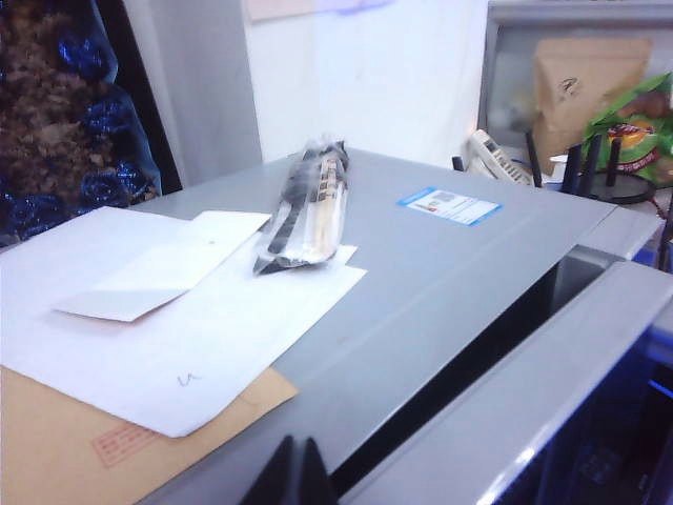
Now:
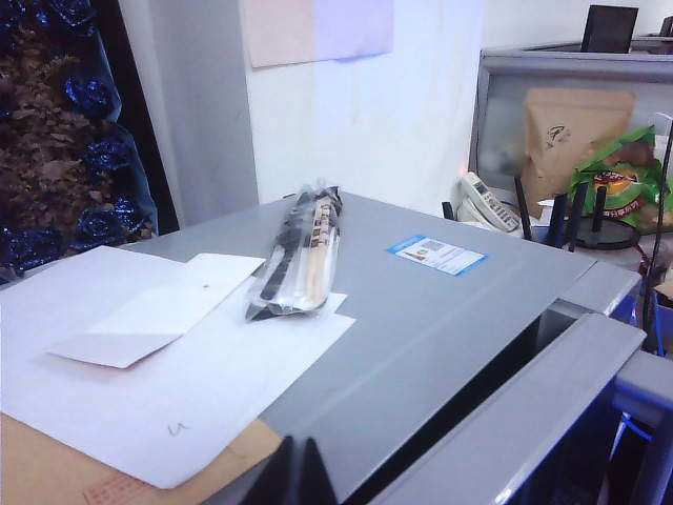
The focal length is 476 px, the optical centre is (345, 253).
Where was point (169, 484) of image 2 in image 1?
[180, 433]
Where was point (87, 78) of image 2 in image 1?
[82, 37]
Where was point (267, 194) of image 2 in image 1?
[271, 152]
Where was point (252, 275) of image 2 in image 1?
[259, 230]
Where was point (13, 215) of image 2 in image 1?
[14, 181]
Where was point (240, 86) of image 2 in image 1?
[239, 41]
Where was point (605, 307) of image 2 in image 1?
[627, 251]
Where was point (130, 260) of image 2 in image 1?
[134, 219]
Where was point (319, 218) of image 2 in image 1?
[325, 172]
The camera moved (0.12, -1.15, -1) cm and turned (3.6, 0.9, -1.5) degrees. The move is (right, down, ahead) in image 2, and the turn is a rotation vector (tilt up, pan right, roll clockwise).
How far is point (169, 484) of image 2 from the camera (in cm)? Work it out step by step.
Same point in image 1: (180, 433)
Lens distortion: small
Corrected for the turn = (180, 433) rotated by (-3.6, -0.9, 1.5) degrees = (162, 465)
Parallax in y = 465 - 484 = -19 px
Pixels from centre = 465 - 253 = 212 px
Depth = (focal length * move down - pixels from centre * move ahead) / parallax = (476 * (-1.15) - 212 * (-1)) / (-19) = (-547.4 - (-212)) / (-19) = -335.4 / (-19) = 17.7 cm
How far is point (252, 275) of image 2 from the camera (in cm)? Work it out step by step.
Same point in image 1: (259, 230)
Lens distortion: small
Corrected for the turn = (259, 230) rotated by (-3.6, -0.9, 1.5) degrees = (252, 258)
Parallax in y = 258 - 275 = -17 px
Pixels from centre = 258 - 253 = 5 px
Depth = (focal length * move down - pixels from centre * move ahead) / parallax = (476 * (-1.15) - 5 * (-1)) / (-17) = (-547.4 - (-5)) / (-17) = -542.4 / (-17) = 31.9 cm
